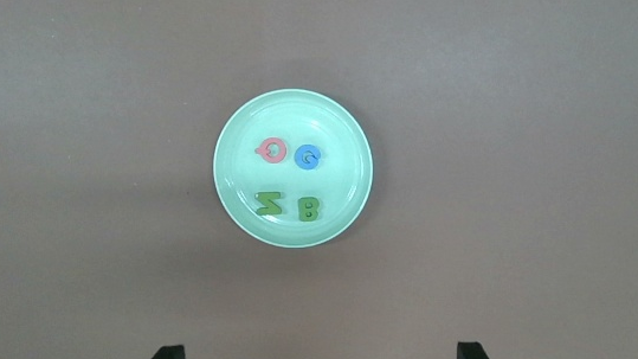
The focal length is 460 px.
- For a two-finger grasp, how wide is the green plate seen at <292, 161>? Tell me briefly.
- About 7.8 inches.
- What's the z-distance of the green plate seen at <292, 161> from the camera? Answer in a sentence.
- Its depth is about 23.2 inches.
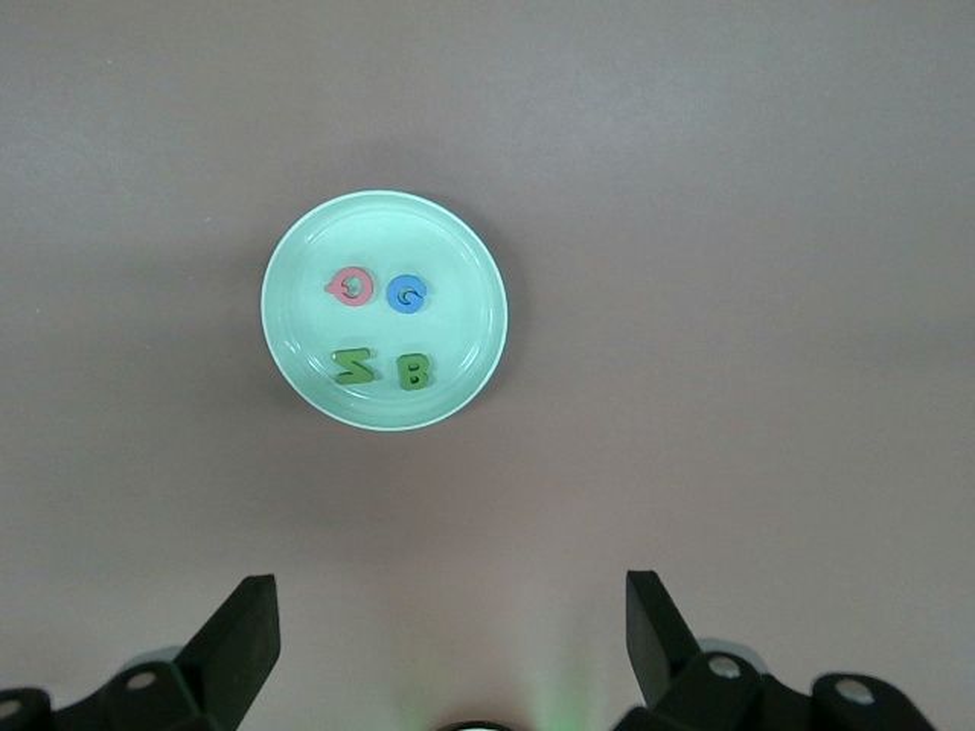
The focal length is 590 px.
- What's the z-distance of the green plate seen at <384, 305> from the camera? Answer in a sentence.
- Its depth is about 19.5 inches.
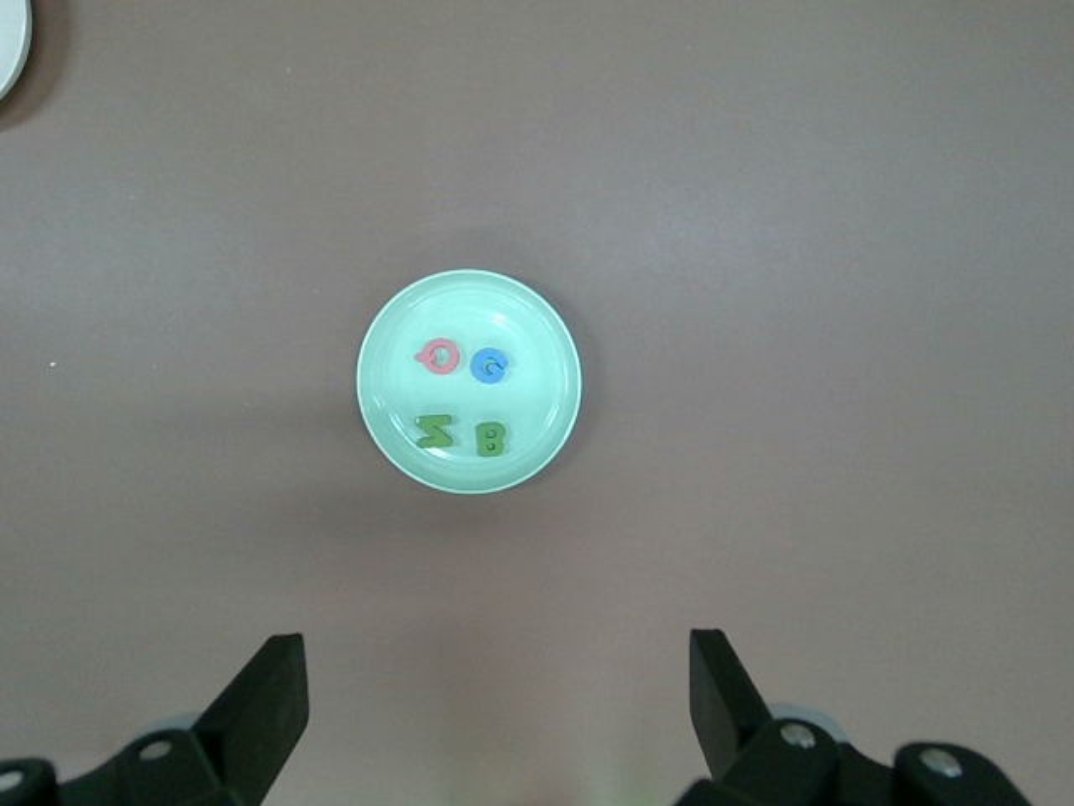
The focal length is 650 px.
- What's the z-distance of the green plate seen at <467, 360> from the camera? Answer in a sentence.
- Its depth is about 23.2 inches.
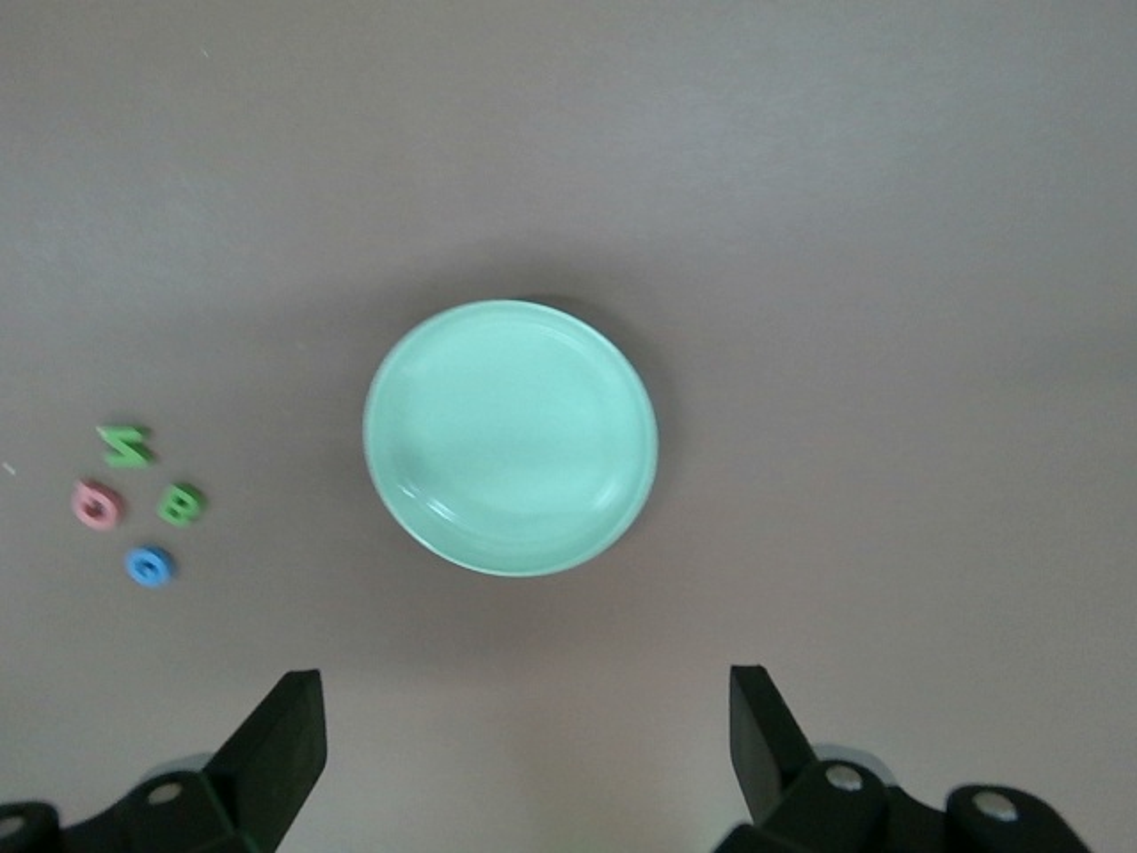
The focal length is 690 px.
- What's the z-distance of the green plate seen at <510, 443> from the camera? Answer in a sentence.
- Its depth is about 19.3 inches.
